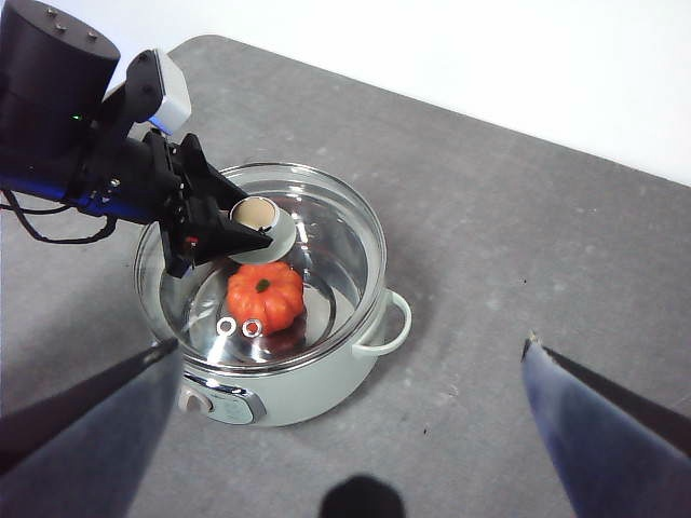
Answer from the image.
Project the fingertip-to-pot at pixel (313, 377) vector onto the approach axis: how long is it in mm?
Looks like 246 millimetres.

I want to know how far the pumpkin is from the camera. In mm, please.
484 millimetres or so.

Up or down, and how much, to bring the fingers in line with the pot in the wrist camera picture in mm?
181 millimetres down in the tool frame.

